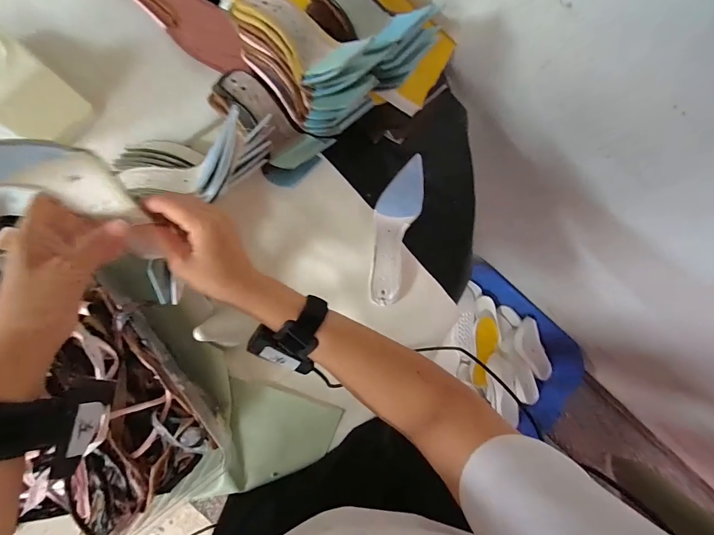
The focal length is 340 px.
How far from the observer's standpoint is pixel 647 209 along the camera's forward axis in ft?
2.225

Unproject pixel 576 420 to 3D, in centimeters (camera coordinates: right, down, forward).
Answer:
(84.1, 58.6, 131.1)

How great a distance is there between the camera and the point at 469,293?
1.199 m

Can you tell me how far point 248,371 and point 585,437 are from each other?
137.8 cm

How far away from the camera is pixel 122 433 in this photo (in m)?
0.427

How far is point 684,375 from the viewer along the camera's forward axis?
2.724 ft

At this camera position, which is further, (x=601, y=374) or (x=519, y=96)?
(x=601, y=374)

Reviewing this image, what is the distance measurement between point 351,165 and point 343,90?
136 mm

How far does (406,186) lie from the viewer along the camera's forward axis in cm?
53.4

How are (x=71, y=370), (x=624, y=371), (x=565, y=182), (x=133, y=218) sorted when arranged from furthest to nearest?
(x=624, y=371)
(x=565, y=182)
(x=71, y=370)
(x=133, y=218)

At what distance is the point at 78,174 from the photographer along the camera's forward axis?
0.854 feet

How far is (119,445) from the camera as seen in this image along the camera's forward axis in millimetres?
422

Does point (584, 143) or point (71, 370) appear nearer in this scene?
point (71, 370)

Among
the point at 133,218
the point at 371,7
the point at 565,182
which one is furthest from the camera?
the point at 565,182

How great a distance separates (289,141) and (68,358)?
1.383 feet

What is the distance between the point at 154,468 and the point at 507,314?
1092 mm

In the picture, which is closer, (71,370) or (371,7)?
(71,370)

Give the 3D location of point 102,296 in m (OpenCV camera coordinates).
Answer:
(-0.316, 0.037, 0.425)

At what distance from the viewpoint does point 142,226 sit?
0.299 meters

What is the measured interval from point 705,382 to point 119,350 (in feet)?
3.841

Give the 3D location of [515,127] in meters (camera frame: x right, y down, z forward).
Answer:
(0.312, -0.276, 0.682)

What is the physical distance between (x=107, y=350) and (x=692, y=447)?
1.663 metres

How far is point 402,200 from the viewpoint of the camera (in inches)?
21.44
